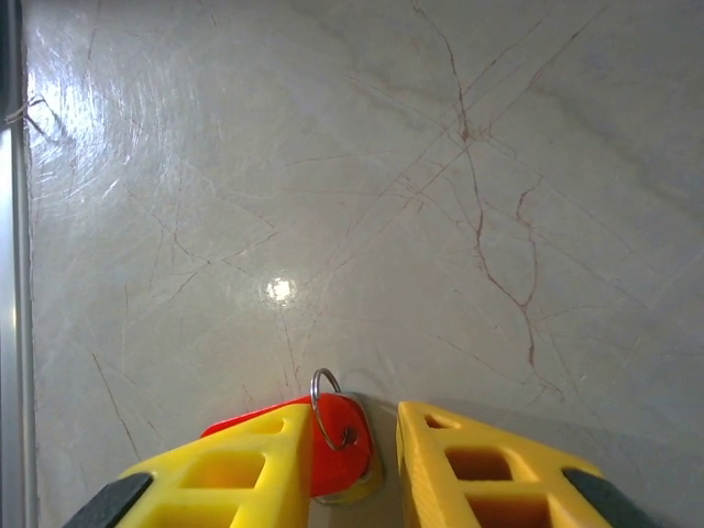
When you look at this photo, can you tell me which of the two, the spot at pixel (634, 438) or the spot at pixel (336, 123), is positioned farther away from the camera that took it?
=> spot at pixel (336, 123)
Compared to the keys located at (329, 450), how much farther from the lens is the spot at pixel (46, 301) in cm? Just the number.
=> 4.8
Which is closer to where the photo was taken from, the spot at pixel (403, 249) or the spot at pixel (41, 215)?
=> spot at pixel (403, 249)
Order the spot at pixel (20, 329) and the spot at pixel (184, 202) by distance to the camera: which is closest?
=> spot at pixel (184, 202)
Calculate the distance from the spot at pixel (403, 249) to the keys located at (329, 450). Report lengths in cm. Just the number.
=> 4.8
